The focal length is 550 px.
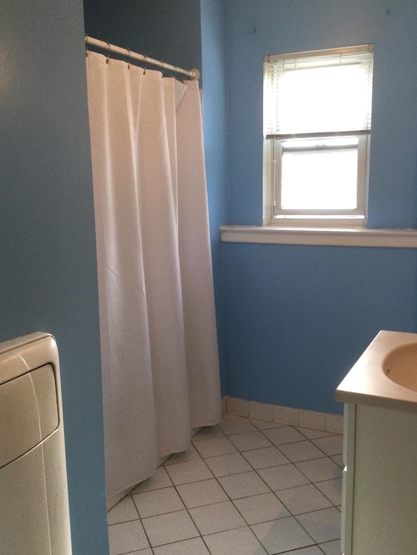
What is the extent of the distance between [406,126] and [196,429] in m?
1.83

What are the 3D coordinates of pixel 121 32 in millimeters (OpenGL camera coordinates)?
(-448, 1262, -2819)

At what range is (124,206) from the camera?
2142mm

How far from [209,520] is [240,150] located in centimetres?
183

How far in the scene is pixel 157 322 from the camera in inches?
95.1

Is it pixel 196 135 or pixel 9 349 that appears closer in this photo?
pixel 9 349

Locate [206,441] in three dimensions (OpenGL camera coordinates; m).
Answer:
(-0.01, -0.84, -2.80)

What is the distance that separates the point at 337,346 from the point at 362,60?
141cm

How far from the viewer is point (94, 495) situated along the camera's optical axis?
1356 mm

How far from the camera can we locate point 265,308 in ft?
9.65

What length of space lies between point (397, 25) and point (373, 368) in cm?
183

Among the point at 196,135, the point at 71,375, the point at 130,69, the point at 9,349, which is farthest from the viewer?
the point at 196,135

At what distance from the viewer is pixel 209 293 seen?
2695 millimetres

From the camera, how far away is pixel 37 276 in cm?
114

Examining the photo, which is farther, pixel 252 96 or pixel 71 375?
pixel 252 96

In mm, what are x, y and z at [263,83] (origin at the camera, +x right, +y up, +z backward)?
(284, 1002, -2827)

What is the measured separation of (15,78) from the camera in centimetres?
105

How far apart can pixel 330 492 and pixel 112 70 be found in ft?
6.32

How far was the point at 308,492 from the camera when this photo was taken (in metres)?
2.32

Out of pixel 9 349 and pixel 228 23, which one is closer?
pixel 9 349

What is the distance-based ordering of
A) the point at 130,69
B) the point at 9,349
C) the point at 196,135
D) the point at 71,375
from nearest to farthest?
the point at 9,349 → the point at 71,375 → the point at 130,69 → the point at 196,135

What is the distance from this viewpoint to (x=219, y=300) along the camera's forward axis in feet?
9.91

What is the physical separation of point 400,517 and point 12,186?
112 centimetres
